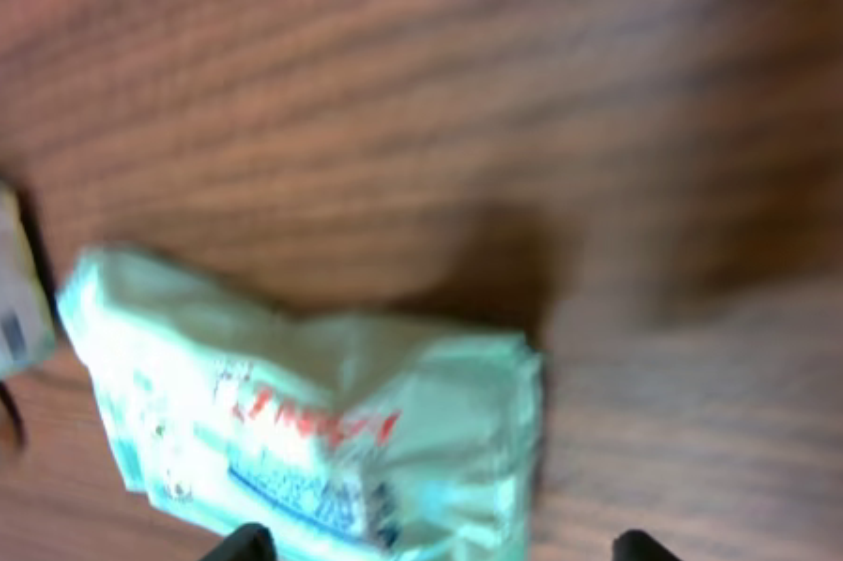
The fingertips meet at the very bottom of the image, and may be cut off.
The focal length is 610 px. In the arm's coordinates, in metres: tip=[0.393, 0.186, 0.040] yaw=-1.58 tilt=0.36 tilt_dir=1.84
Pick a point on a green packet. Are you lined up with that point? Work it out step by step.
Green packet: at (337, 428)
Where the gripper would land: (498, 466)
Offset right in the picture ≈ -0.026 m
Offset up in the picture ≈ 0.010 m
Picture right, in the arm's axes = (cos(yaw), sin(yaw)) = (cos(-1.58), sin(-1.58)) = (-0.009, -1.000)
Picture up, in the arm's axes = (-sin(yaw), cos(yaw)) = (1.000, -0.009)
Move = offset right * picture right + offset up * picture up = -0.026 * (-0.009, -1.000) + 0.010 * (1.000, -0.009) = (0.010, 0.026) m
Goal = tip + move = (0.393, 0.186) + (0.010, 0.026) = (0.403, 0.212) m
Distance to move = sqrt(0.010^2 + 0.026^2) = 0.028 m
Lined up (within 0.02 m)? 0.028 >= 0.02, so no
